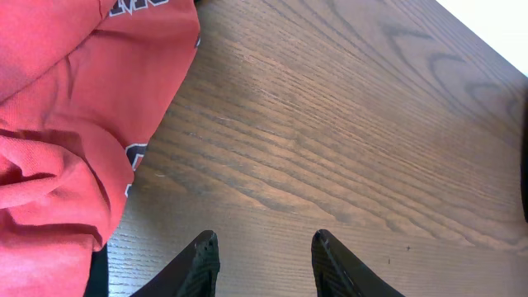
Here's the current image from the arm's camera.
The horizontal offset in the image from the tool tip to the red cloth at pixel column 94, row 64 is 110 millimetres left.
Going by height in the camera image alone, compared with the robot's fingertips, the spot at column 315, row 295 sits lower.
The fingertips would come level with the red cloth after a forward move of 106 millimetres.
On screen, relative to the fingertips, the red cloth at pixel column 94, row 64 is higher.
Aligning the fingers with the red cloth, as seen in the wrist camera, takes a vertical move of 46 millimetres up.
